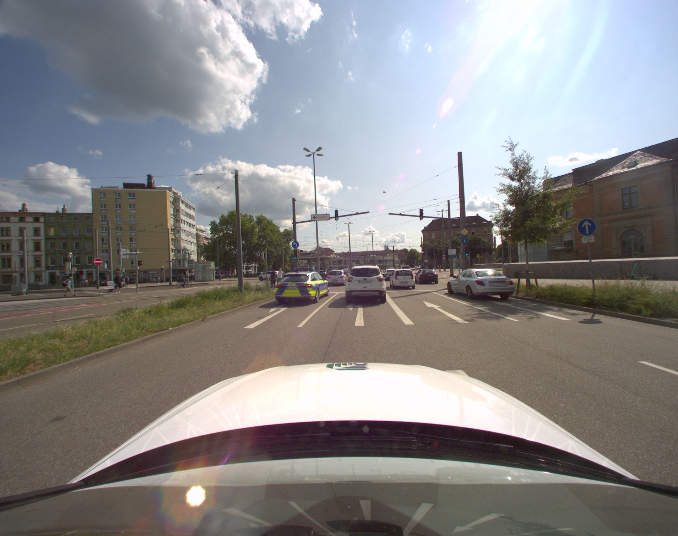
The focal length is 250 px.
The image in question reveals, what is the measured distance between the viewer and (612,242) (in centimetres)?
2997

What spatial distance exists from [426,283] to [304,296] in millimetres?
17636

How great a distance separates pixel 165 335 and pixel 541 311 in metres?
10.9

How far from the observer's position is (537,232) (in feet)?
37.0

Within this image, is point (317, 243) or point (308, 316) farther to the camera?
point (317, 243)

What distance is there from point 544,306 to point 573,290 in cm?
119

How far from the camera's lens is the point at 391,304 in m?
10.7

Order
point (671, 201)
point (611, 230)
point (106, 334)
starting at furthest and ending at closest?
point (611, 230)
point (671, 201)
point (106, 334)

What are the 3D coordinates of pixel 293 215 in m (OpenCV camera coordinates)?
(-4.01, -4.07, 20.32)

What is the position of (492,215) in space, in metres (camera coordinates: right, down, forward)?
(7.97, -2.71, 13.60)

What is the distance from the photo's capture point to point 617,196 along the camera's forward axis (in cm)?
2950

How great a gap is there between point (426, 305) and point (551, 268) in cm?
1802

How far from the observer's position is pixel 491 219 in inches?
515

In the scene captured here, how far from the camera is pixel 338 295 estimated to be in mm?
14732

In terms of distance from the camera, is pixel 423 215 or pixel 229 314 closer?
pixel 229 314

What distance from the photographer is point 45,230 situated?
57879mm

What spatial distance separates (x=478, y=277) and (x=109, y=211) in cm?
8009

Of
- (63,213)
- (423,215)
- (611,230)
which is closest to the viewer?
(423,215)

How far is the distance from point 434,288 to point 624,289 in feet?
35.8

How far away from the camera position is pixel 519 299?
11680mm

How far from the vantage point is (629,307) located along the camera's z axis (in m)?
7.43

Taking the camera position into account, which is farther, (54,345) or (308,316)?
(308,316)

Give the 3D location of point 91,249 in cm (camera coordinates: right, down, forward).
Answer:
(-5935, -400, 5979)
